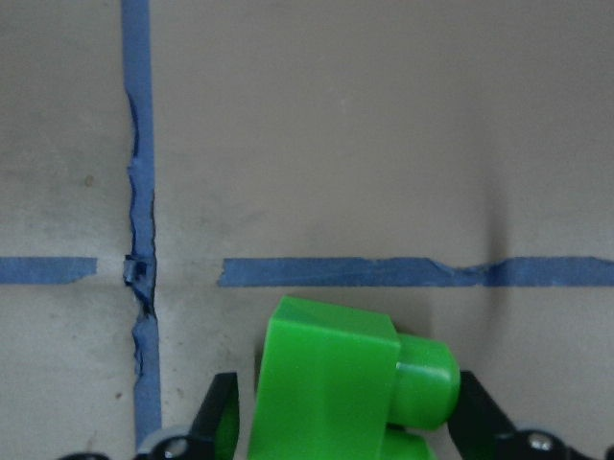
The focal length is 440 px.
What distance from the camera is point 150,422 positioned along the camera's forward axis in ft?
0.536

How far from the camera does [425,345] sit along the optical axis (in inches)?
5.34

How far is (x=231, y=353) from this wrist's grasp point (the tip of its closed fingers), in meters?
0.043

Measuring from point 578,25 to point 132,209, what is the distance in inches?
6.50

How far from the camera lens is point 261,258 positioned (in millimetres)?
157

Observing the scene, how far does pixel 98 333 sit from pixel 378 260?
10.6 centimetres

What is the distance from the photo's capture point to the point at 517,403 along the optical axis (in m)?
0.153

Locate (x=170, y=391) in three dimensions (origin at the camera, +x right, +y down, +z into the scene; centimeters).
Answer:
(-5.2, 6.0, 16.2)

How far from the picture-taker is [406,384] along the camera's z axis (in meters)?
0.129

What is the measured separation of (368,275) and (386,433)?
5.1 cm

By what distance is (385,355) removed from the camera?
12.3cm

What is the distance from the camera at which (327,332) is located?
0.124 meters

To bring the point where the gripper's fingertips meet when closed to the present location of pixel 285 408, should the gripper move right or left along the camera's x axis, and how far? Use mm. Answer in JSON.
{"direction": "left", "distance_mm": 19}

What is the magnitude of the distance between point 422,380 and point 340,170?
0.073m

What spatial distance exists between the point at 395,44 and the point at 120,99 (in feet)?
0.324

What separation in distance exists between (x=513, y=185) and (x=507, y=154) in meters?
0.011

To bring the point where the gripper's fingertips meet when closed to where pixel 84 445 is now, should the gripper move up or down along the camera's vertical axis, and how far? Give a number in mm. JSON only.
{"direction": "down", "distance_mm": 22}

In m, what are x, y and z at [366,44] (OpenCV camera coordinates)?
(0.018, -0.062, 0.151)

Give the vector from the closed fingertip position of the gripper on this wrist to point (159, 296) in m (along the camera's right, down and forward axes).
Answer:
(-0.066, -0.035, 0.001)

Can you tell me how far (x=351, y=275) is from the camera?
0.155 m

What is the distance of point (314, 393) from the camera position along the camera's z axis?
125 mm

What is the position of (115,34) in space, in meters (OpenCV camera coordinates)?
(-0.070, -0.069, 0.158)
